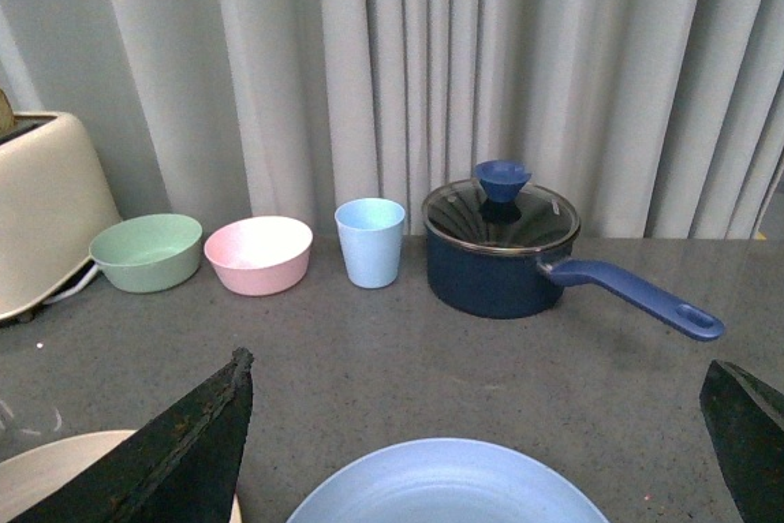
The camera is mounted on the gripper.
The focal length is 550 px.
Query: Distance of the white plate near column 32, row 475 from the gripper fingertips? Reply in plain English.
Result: Distance from the fingertips to the white plate near column 32, row 475: 16.3 inches.
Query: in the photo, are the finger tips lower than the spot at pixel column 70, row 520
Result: No.
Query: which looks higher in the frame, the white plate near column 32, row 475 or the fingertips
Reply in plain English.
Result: The fingertips are higher in the frame.
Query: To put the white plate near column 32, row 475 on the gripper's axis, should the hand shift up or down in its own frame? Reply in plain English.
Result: Move the gripper down.
